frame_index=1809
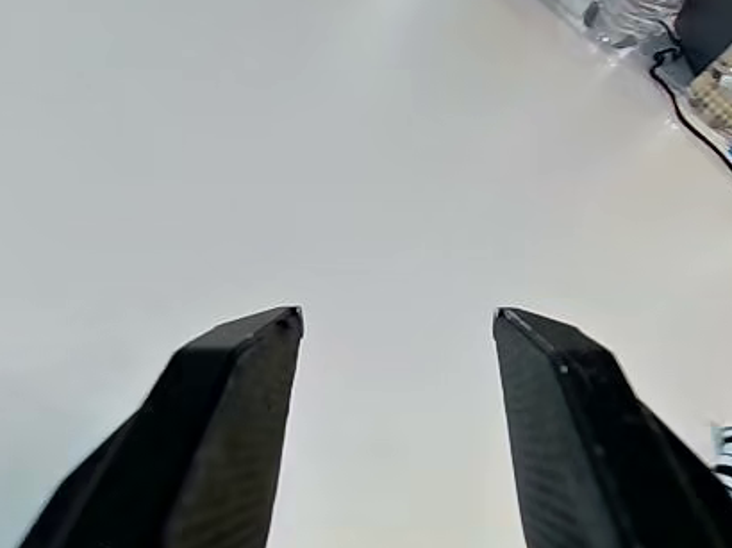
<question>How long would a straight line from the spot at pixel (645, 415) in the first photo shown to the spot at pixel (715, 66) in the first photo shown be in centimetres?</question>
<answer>About 63.4 cm</answer>
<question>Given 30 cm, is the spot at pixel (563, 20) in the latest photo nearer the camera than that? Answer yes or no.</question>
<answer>No</answer>
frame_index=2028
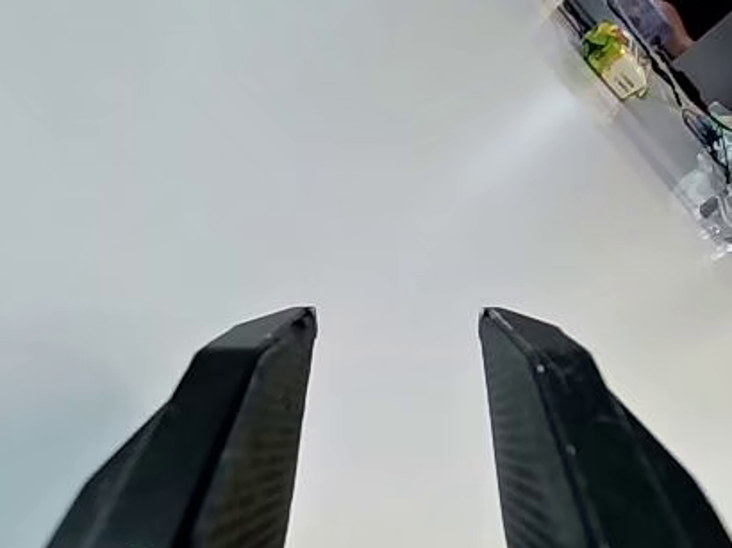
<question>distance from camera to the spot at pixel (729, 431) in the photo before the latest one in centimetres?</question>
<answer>About 22.6 cm</answer>
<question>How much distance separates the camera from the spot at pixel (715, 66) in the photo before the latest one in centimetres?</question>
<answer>About 54.8 cm</answer>
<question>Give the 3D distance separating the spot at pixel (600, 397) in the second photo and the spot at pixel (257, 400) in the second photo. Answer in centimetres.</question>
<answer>About 4.3 cm</answer>
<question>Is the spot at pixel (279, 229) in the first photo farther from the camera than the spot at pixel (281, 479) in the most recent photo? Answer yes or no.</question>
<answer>Yes</answer>
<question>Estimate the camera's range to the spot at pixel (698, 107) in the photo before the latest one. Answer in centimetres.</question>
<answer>About 54.9 cm</answer>
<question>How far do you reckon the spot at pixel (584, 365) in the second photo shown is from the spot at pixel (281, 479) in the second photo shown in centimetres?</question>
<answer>About 4.7 cm</answer>
